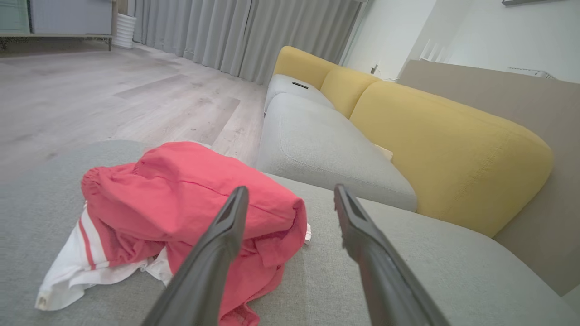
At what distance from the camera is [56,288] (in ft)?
0.548

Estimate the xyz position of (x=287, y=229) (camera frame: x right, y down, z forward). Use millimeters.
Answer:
(-2, 59, 231)

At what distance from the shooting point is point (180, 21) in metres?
3.098

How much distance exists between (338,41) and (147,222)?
3929 mm

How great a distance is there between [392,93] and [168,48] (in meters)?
3.439

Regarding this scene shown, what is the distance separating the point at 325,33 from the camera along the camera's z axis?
10.936 ft

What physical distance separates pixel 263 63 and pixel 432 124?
10.390 feet

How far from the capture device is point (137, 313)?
187 millimetres

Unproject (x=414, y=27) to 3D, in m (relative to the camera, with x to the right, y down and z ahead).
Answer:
(1.006, -1.183, 1.742)

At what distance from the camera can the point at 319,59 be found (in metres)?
2.734

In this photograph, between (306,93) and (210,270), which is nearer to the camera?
(210,270)

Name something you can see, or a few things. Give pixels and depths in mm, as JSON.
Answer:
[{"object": "red garment", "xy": [181, 204], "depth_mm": 185}]

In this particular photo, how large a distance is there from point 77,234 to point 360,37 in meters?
3.453

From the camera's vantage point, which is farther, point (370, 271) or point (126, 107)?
point (126, 107)

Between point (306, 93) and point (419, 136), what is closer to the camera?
point (419, 136)

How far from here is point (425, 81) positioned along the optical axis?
4.849 feet

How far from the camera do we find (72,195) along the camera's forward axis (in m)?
0.271

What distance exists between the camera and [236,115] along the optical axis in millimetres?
1896
